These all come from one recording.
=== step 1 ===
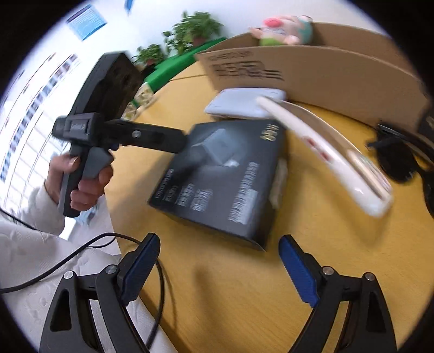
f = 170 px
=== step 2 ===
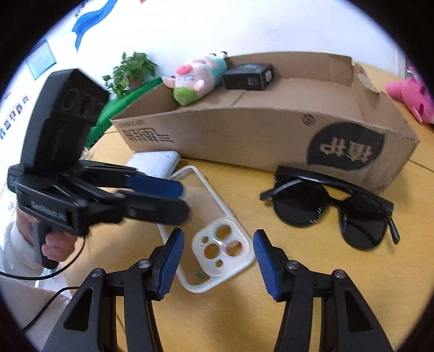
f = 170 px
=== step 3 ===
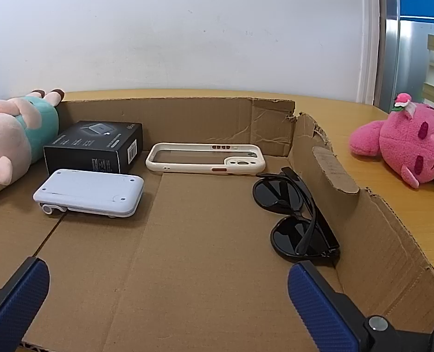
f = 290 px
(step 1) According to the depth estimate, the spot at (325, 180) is 13 centimetres from the camera.
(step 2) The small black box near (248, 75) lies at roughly 31 centimetres from the camera.
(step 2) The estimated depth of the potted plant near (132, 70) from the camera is 91 centimetres.
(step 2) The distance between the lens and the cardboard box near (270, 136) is 13 centimetres.
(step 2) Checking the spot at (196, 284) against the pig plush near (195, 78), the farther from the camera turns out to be the pig plush near (195, 78).
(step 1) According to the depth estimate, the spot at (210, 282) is 13 centimetres from the camera.
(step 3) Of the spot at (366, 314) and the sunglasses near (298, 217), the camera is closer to the spot at (366, 314).
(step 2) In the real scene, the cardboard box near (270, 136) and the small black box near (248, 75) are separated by 27 centimetres, point to point.
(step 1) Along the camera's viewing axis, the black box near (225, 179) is 13 centimetres out.
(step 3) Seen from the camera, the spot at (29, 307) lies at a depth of 8 centimetres.
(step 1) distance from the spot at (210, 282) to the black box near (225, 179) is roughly 9 centimetres
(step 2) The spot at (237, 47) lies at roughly 72 centimetres from the camera.
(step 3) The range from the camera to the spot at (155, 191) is 31 centimetres.
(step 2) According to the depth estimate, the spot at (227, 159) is 20 centimetres from the camera.
